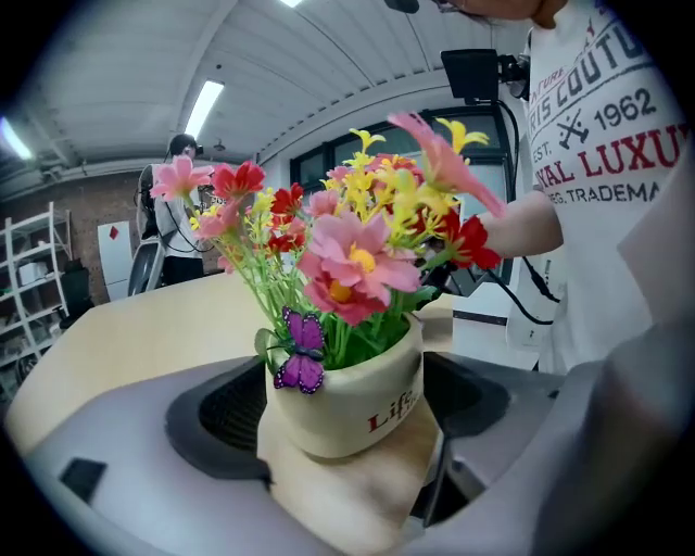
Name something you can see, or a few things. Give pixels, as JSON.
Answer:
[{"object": "pot", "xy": [364, 396]}, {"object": "flowers", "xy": [357, 251]}]

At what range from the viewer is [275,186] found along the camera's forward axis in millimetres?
3040

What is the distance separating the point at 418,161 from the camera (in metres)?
1.855

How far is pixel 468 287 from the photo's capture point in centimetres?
20.2

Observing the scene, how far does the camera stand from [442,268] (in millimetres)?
211
